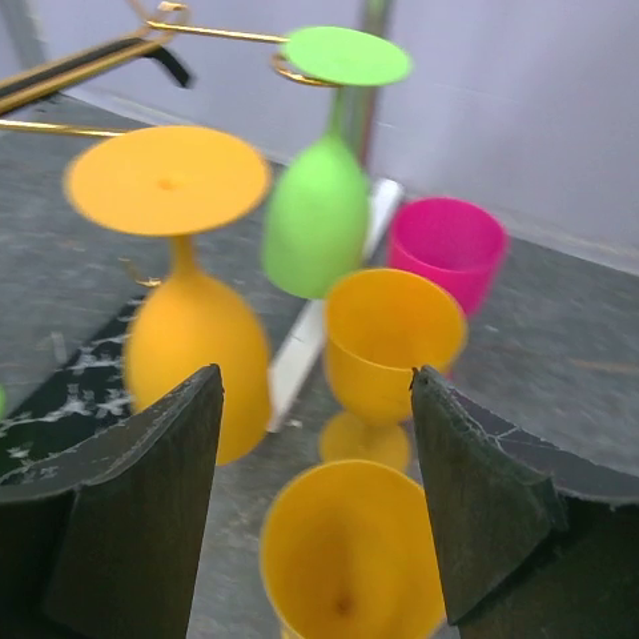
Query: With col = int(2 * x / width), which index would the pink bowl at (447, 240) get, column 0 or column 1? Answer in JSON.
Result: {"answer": "column 1"}
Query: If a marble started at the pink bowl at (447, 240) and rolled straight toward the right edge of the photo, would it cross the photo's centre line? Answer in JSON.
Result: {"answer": "no"}
